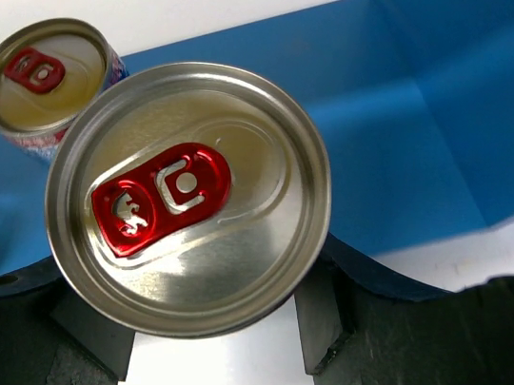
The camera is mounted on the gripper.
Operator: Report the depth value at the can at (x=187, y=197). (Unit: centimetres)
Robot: The depth is 8.4 centimetres.
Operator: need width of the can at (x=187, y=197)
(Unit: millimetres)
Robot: I'd say 65 millimetres.
